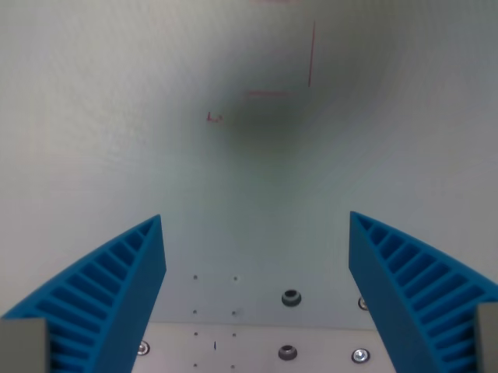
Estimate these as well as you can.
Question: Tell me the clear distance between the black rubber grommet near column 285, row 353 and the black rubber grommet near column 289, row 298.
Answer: 0.041 metres

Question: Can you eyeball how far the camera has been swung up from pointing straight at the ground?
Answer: 19°

